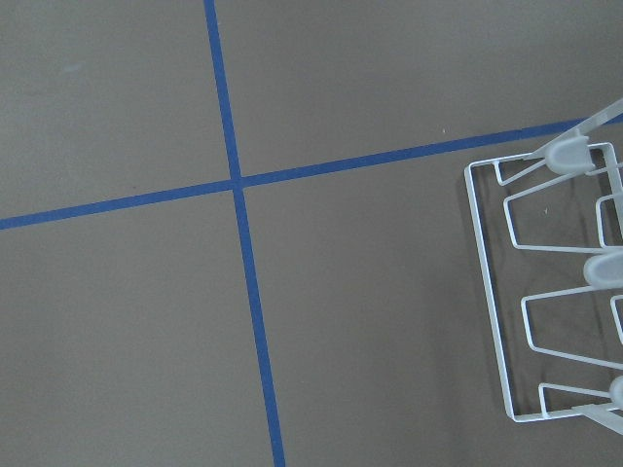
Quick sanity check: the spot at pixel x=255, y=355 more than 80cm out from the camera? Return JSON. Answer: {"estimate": false}
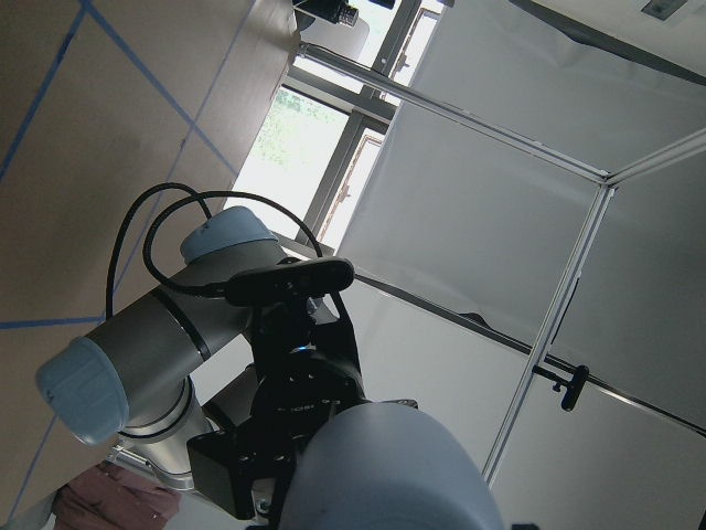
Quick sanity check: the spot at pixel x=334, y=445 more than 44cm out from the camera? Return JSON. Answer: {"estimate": false}
